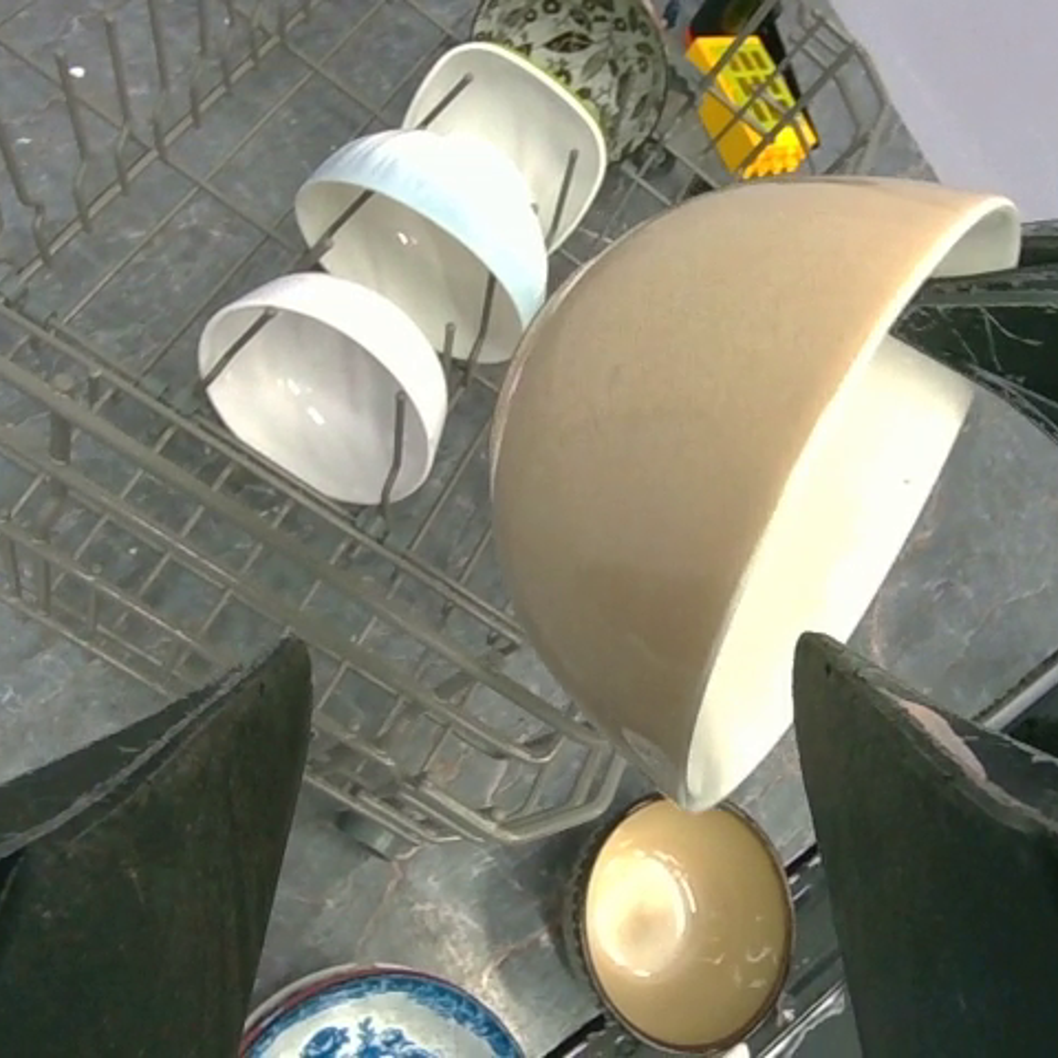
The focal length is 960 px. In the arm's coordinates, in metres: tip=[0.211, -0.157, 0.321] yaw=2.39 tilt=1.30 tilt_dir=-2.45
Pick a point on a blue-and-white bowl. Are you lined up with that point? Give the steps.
Blue-and-white bowl: at (384, 1012)
Spot straight below the gripper: (547, 650)
Offset right in the image ≈ 0.039 m (measured in the arm's xy plane; from this camera angle, the point appears left of the landing spot)
Offset up in the image ≈ -0.070 m
Image right, in the arm's axes = (cos(yaw), sin(yaw)) = (cos(2.39), sin(2.39)) = (-0.731, 0.683)
Image up, in the arm's axes = (-sin(yaw), cos(yaw)) = (-0.683, -0.731)
Move = offset right * image right + offset up * image up = 0.039 * (-0.731, 0.683) + (-0.070) * (-0.683, -0.731) = (0.019, 0.078) m
New position = tip + move = (0.211, -0.157) + (0.019, 0.078) = (0.230, -0.079) m
Distance to move = sqrt(0.019^2 + 0.078^2) = 0.080 m
Lined up (within 0.02 m)? 0.080 >= 0.02, so no
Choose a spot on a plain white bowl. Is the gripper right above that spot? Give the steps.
Plain white bowl: at (320, 369)
Spot straight below the gripper: (547, 650)
Offset right in the image ≈ -0.004 m
Offset up in the image ≈ 0.199 m
Image right, in the arm's axes = (cos(yaw), sin(yaw)) = (cos(2.39), sin(2.39)) = (-0.731, 0.683)
Image up, in the arm's axes = (-sin(yaw), cos(yaw)) = (-0.683, -0.731)
Move = offset right * image right + offset up * image up = -0.004 * (-0.731, 0.683) + 0.199 * (-0.683, -0.731) = (-0.133, -0.148) m
New position = tip + move = (0.211, -0.157) + (-0.133, -0.148) = (0.078, -0.305) m
Distance to move = sqrt((-0.133)^2 + (-0.148)^2) = 0.199 m
Lined up (within 0.02 m)? 0.199 >= 0.02, so no
